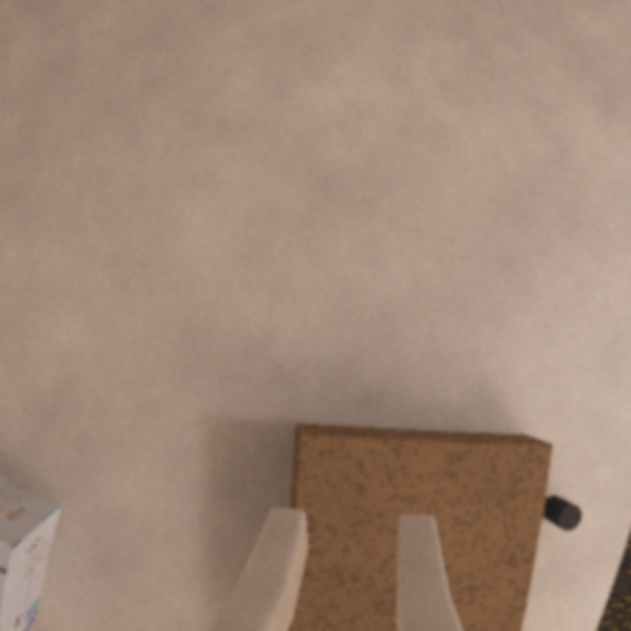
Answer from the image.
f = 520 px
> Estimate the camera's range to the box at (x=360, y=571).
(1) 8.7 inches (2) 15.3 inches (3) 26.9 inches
(1)
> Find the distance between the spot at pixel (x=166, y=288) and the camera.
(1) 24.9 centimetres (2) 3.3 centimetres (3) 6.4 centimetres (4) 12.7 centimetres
(1)
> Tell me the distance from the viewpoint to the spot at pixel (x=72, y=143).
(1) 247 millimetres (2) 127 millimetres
(1)
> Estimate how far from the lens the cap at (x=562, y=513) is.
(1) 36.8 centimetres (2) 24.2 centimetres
(2)
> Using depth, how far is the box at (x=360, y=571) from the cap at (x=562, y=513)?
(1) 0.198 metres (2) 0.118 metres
(2)
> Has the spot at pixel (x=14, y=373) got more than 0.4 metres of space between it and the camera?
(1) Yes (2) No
(2)
